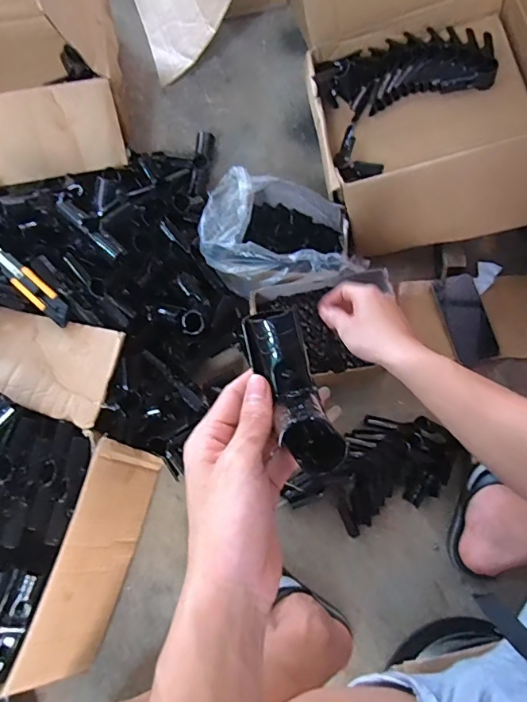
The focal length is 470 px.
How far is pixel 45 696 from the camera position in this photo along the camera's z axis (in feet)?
2.11

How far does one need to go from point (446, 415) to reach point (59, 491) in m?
0.46

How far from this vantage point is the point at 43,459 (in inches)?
22.79

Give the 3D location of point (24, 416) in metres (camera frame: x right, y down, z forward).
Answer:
(-0.301, 0.082, 0.588)

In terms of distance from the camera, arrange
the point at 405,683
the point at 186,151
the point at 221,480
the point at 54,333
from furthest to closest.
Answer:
the point at 186,151
the point at 54,333
the point at 405,683
the point at 221,480

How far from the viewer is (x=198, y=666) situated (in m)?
0.23

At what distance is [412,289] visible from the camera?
781mm

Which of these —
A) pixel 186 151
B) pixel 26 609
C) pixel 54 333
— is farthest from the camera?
pixel 186 151

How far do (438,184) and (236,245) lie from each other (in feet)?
1.06

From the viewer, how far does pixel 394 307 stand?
0.53m

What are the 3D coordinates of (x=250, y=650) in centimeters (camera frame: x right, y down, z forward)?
(-0.7, 16.0, 25.2)

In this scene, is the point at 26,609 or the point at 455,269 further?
the point at 455,269

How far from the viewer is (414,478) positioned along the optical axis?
700 millimetres

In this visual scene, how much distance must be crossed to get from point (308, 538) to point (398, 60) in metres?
0.76

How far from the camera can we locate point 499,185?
70.1 cm

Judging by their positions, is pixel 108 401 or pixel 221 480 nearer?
pixel 221 480

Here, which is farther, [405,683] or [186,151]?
[186,151]

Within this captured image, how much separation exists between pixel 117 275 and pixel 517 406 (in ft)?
1.75

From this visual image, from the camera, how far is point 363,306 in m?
0.52

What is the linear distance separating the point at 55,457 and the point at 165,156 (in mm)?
560

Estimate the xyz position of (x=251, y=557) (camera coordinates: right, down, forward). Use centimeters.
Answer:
(-0.7, 11.2, 25.5)

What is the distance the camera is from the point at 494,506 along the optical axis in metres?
0.60

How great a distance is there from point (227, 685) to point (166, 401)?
1.566 feet
